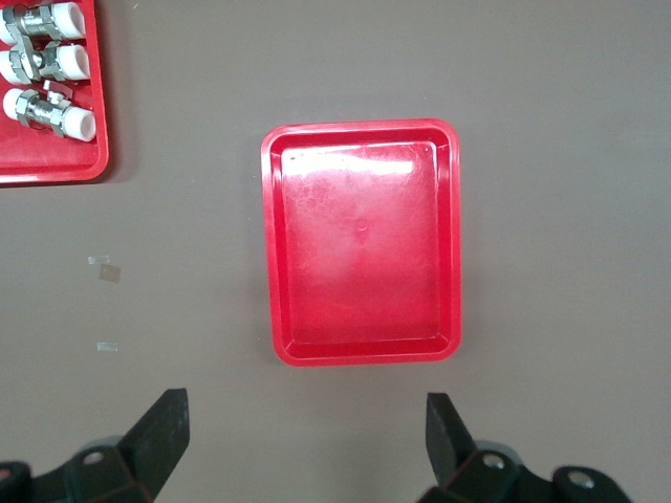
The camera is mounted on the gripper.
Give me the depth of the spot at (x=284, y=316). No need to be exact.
~57 centimetres
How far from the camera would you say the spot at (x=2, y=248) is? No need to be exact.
~59 centimetres
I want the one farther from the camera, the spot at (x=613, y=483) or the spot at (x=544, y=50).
the spot at (x=544, y=50)
